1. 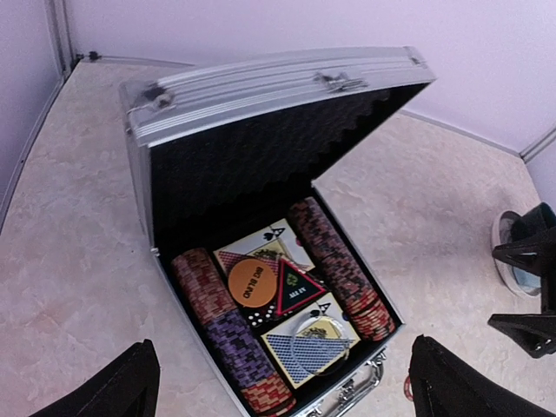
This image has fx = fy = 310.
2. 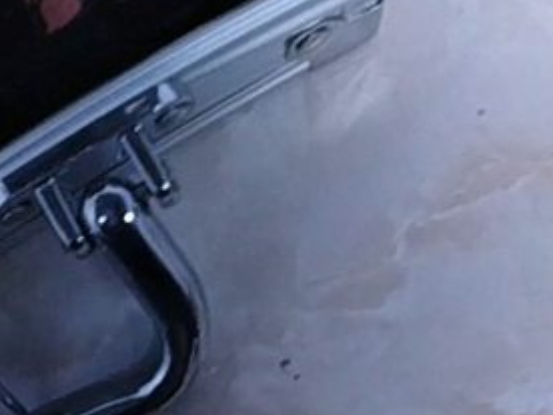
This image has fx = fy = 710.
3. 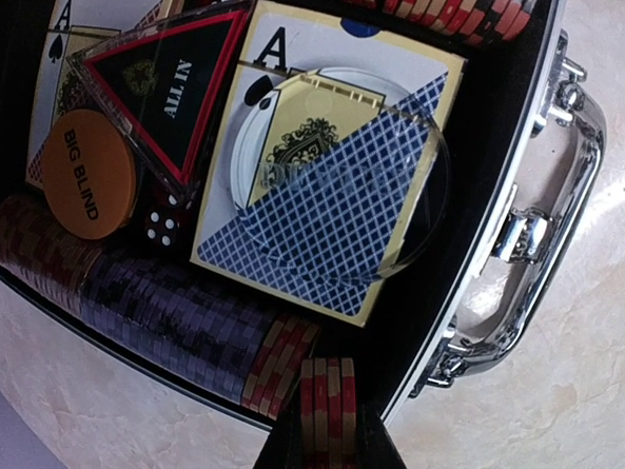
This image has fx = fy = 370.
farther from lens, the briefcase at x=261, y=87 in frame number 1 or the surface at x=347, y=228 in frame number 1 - the surface at x=347, y=228 in frame number 1
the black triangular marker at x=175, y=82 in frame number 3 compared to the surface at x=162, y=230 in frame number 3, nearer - the black triangular marker at x=175, y=82 in frame number 3
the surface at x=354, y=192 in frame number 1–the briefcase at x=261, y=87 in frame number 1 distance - 33 cm
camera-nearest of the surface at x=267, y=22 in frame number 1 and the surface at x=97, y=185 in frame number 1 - the surface at x=97, y=185 in frame number 1
